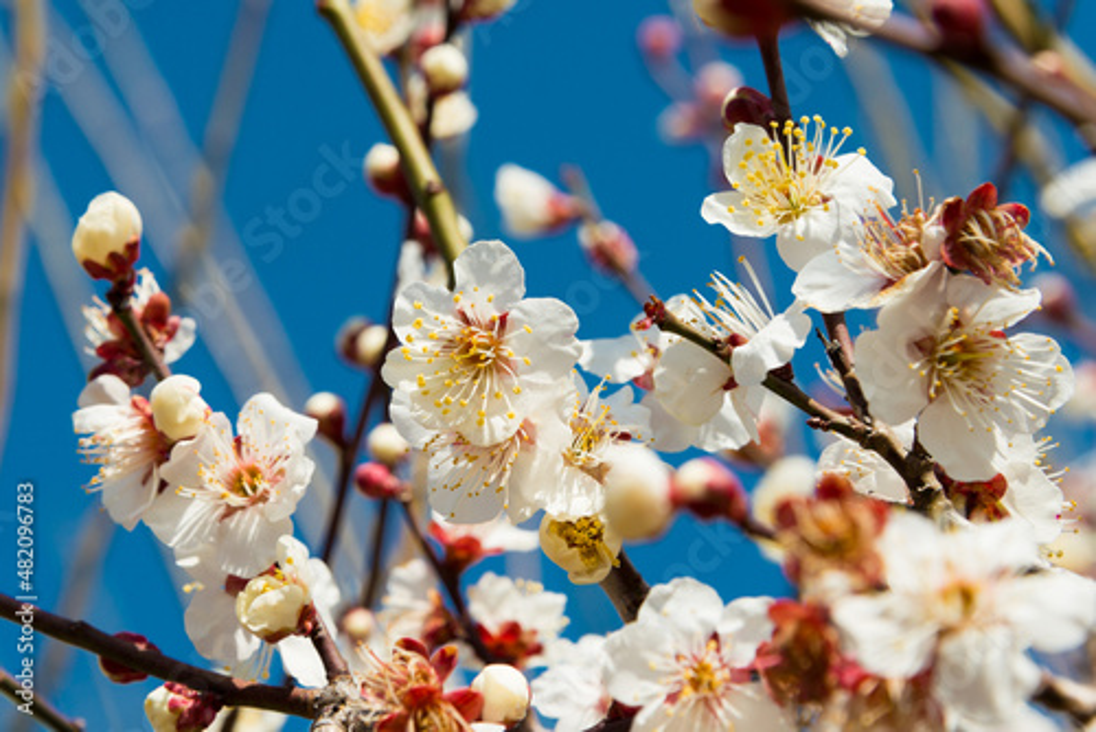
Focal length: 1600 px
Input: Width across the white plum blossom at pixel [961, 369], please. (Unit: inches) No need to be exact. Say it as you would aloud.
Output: One inch
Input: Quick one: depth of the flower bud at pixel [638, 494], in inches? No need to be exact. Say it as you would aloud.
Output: Six inches
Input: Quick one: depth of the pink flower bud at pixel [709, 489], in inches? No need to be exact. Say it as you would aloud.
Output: Eight inches
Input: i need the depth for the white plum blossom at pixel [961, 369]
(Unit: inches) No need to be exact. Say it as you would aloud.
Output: Eight inches
